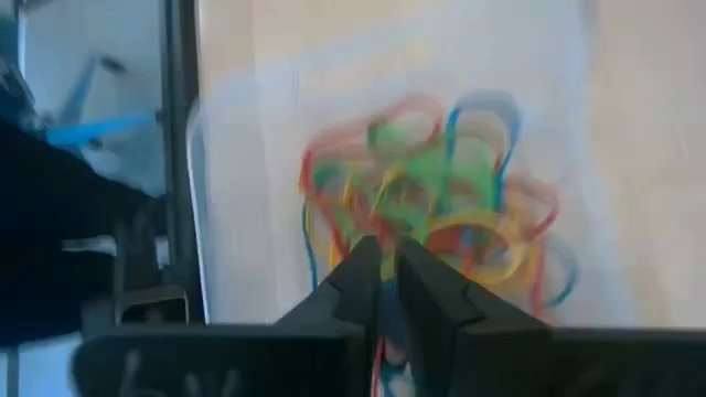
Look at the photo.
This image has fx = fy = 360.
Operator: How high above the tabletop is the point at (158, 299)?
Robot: Relative to the tabletop, the height of the point at (158, 299) is 26 mm.
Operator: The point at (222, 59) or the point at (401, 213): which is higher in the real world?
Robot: The one that's higher is the point at (401, 213).
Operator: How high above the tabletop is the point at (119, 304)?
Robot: Measured up from the tabletop, the point at (119, 304) is at 48 mm.
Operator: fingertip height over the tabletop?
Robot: The tool tip's height over the tabletop is 78 mm.
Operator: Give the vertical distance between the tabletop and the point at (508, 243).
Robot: Relative to the tabletop, the height of the point at (508, 243) is 28 mm.
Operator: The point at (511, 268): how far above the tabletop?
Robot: Relative to the tabletop, the height of the point at (511, 268) is 29 mm.
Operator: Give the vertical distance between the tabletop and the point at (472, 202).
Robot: The point at (472, 202) is 24 mm above the tabletop.
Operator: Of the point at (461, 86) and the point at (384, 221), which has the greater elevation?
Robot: Of the point at (461, 86) and the point at (384, 221), the point at (384, 221) is higher.
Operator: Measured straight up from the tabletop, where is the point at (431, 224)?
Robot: Relative to the tabletop, the height of the point at (431, 224) is 30 mm.
